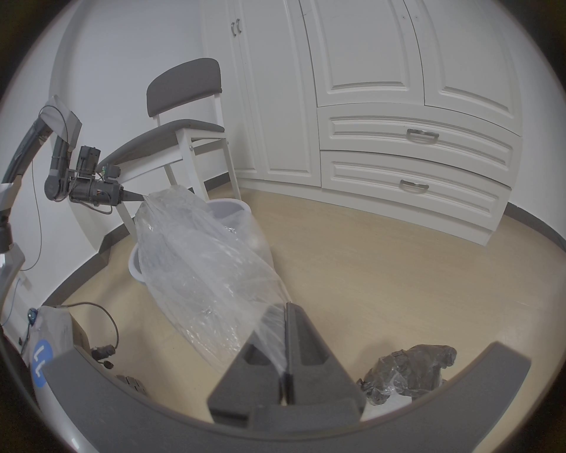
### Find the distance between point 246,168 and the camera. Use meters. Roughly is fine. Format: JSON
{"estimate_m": 1.00}

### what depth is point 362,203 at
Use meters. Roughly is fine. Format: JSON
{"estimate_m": 0.64}

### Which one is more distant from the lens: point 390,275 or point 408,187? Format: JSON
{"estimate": "point 408,187"}

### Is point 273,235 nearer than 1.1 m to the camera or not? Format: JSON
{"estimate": true}

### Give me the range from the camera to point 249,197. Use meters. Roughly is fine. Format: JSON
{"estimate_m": 0.98}

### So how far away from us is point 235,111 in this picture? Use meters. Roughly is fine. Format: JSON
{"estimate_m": 0.78}

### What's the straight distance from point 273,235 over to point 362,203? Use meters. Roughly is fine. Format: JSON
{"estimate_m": 0.42}

